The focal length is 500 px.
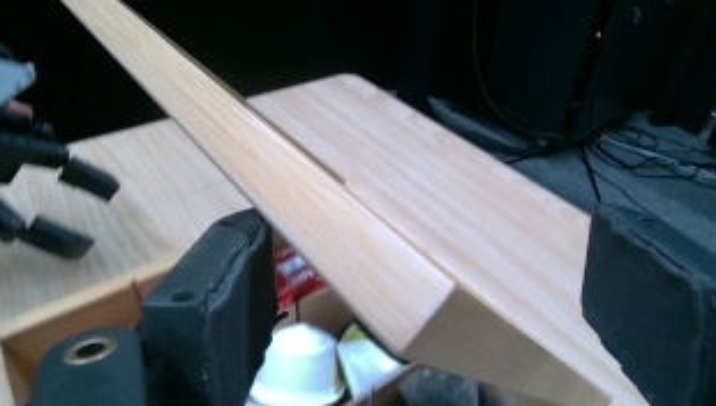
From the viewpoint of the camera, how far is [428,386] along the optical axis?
0.820ft

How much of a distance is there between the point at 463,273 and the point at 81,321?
0.898 ft

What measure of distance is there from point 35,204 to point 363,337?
0.355 meters

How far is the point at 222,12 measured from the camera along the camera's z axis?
3.802ft

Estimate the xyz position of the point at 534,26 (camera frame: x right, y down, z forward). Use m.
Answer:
(0.545, -0.544, 1.509)

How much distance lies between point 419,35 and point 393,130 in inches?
42.59

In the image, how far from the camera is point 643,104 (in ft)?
6.609

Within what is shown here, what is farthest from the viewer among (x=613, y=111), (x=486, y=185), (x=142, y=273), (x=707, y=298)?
(x=613, y=111)

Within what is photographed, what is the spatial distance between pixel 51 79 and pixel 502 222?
99.2 centimetres

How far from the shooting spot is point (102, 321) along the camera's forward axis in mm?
301

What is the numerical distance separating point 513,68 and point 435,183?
4.120 ft

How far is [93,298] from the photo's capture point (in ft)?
0.955

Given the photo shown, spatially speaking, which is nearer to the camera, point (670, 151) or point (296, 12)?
point (296, 12)

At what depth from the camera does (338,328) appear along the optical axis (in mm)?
323

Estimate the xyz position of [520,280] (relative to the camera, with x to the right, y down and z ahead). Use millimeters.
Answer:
(136, 65, 411)

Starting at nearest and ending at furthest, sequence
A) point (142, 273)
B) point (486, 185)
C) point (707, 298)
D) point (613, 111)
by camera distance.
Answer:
point (707, 298) < point (142, 273) < point (486, 185) < point (613, 111)

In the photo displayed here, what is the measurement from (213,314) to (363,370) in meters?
0.217

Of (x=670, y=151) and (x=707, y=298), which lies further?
(x=670, y=151)

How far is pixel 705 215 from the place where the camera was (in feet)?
5.108

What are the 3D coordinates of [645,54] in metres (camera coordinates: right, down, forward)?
(1.034, -0.535, 1.733)

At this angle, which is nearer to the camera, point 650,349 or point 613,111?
point 650,349

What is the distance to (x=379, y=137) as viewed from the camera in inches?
23.10

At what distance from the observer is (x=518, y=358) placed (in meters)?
0.108
